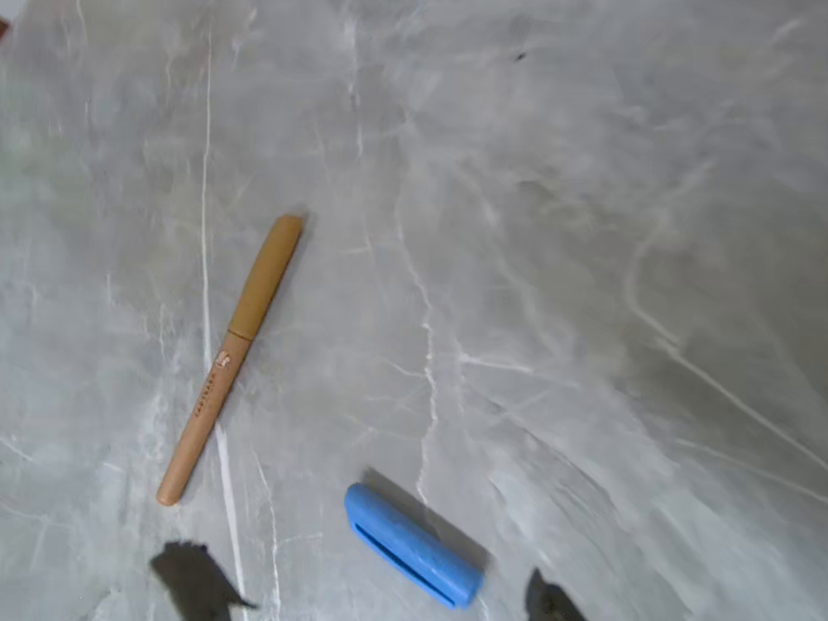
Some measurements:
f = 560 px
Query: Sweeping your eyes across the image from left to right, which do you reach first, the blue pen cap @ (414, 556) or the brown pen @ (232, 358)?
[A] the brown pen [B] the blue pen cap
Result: [A] the brown pen
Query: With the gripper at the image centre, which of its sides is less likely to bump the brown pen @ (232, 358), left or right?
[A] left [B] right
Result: [B] right
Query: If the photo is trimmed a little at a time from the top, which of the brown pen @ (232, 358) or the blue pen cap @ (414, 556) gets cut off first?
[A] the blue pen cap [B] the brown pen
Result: [B] the brown pen
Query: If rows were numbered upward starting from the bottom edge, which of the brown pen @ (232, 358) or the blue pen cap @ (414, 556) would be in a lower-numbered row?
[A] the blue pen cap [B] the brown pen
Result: [A] the blue pen cap
